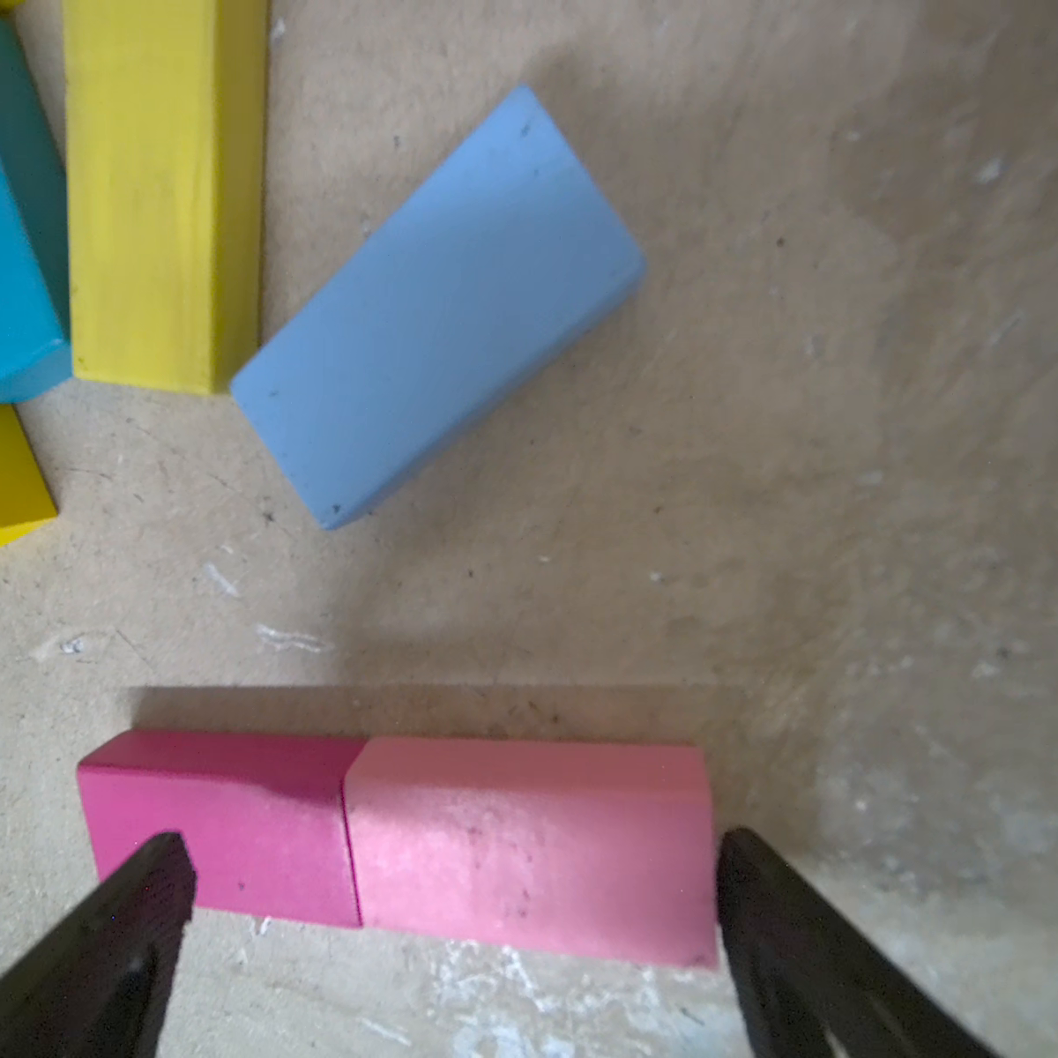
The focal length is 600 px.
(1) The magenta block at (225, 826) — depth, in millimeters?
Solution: Roughly 112 millimeters.
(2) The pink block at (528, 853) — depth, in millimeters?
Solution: Roughly 96 millimeters.
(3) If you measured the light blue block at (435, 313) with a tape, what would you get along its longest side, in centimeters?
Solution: Roughly 6.1 centimeters.
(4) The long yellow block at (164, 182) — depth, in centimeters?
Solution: Roughly 9.6 centimeters.
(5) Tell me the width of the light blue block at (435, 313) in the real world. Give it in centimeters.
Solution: Roughly 3.0 centimeters.
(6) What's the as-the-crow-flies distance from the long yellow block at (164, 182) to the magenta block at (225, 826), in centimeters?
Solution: Roughly 10.6 centimeters.
